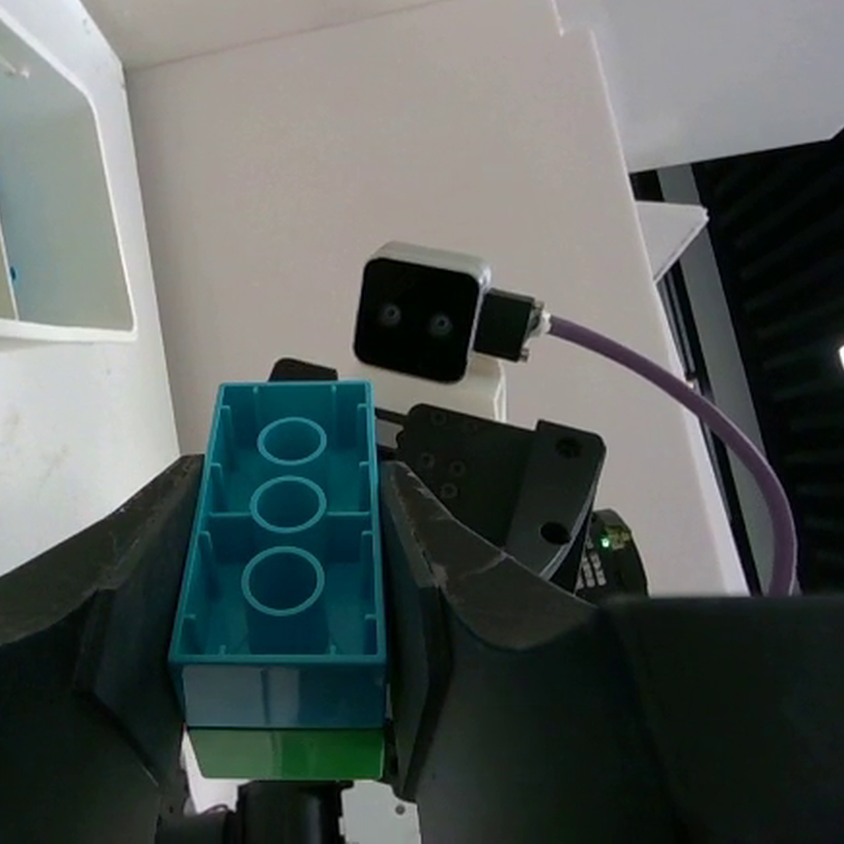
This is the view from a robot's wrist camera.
Operator: Find: distance between gripper tips and the green brick seen at [226, 752]. (in cm)
Robot: 5.3 cm.
Operator: Find: distance between gripper tips and the long teal plastic brick seen at [279, 626]. (in cm)
Robot: 4.4 cm.
